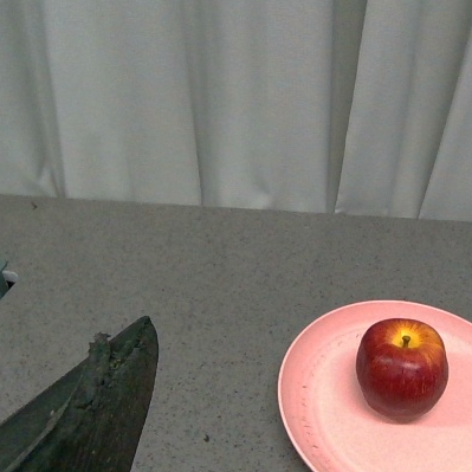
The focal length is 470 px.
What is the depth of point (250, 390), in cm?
42.5
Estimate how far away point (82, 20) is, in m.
0.571
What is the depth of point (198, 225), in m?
0.662
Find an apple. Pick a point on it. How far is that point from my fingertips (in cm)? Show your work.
Where the fingertips would meet: at (353, 331), depth ≈ 10.2 cm
Apple: at (402, 363), depth ≈ 36.5 cm
Forward = object depth - fingertip depth = 36.5 - 10.2 = 26.3 cm
Right of the fingertips ≈ 6.5 cm
Down from the fingertips ≈ 7.3 cm
Distance = √(forward² + right² + down²) = √(26.3² + 6.5² + 7.3²) = 28.1 cm
